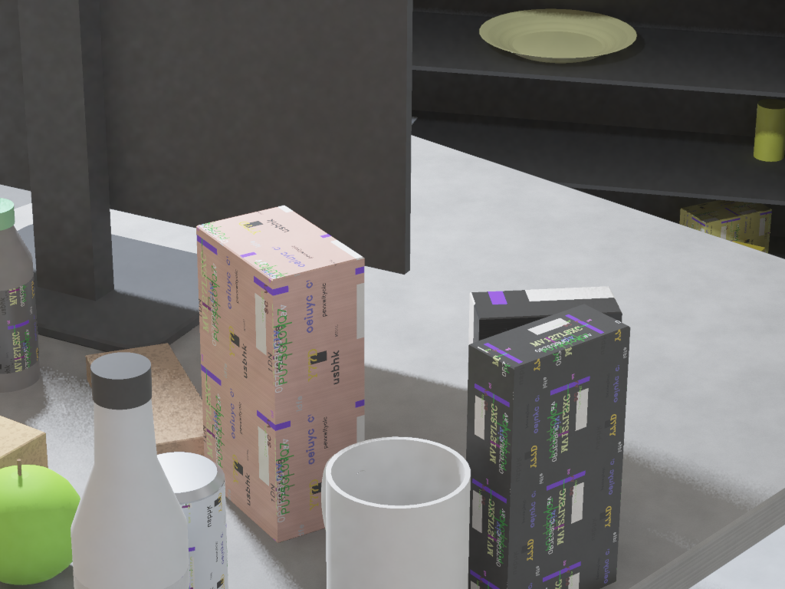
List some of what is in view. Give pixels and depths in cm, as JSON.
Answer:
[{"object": "bottle", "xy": [127, 490], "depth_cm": 110.2}, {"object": "mug", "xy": [396, 531], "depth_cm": 121.2}]

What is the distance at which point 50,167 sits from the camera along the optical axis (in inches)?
65.14

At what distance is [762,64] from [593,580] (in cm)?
191.2

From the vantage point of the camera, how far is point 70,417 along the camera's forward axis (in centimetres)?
153.2

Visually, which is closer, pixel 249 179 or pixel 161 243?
pixel 249 179

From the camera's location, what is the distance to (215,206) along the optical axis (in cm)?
162.8

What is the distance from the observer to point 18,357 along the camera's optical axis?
1.559 meters

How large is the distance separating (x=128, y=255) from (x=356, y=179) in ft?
0.923

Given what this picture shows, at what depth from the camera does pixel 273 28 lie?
1.543 meters

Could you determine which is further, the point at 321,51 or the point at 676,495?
the point at 321,51

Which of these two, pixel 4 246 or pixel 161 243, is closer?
pixel 4 246

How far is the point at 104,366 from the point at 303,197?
51.1cm

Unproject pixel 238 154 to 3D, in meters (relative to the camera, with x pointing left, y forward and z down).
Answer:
(0.113, 1.599, -0.102)

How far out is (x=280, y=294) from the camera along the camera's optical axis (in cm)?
131.1

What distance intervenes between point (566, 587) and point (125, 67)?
550 mm

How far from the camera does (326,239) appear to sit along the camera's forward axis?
1.359 metres

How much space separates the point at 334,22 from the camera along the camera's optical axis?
1.517 meters

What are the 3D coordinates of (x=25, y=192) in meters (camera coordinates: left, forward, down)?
(0.592, 3.534, -0.165)
